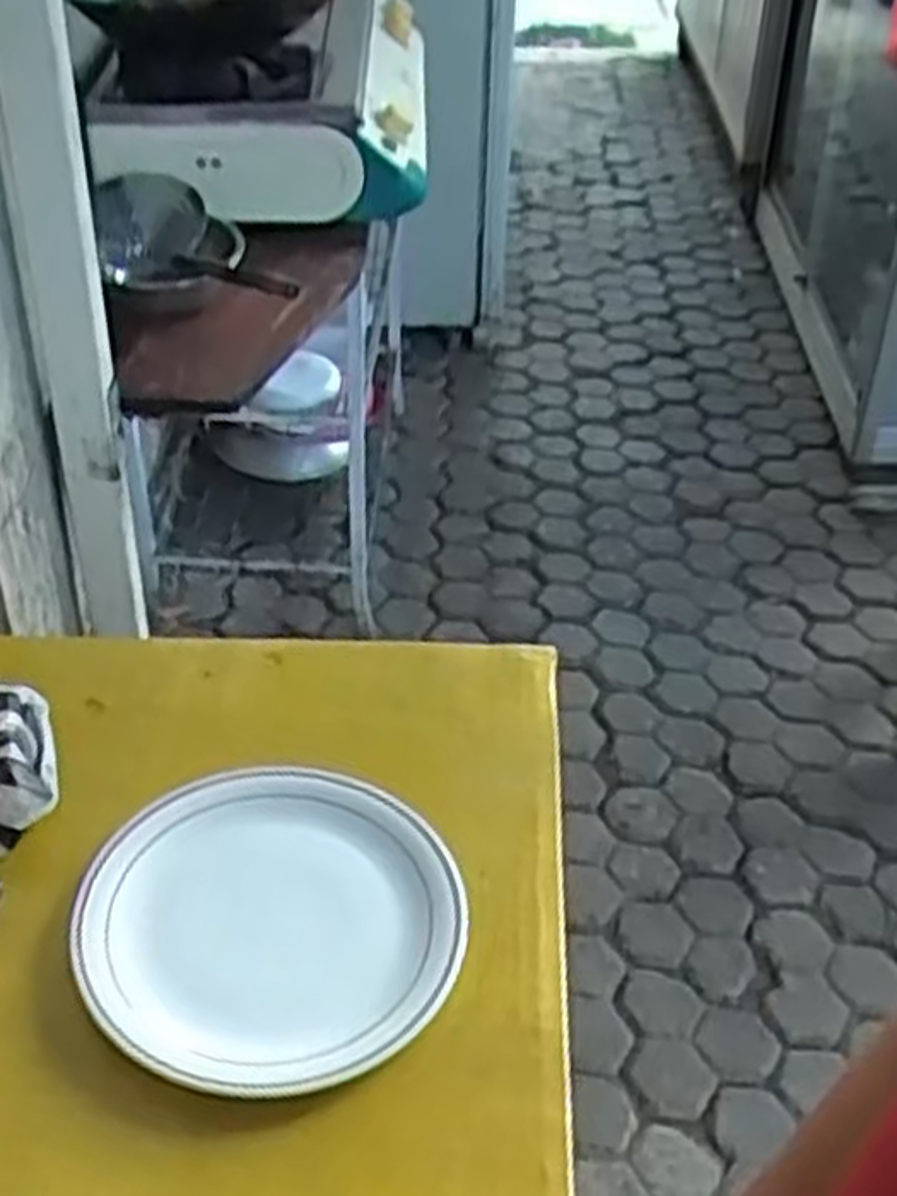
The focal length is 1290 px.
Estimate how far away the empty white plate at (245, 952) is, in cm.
74.1
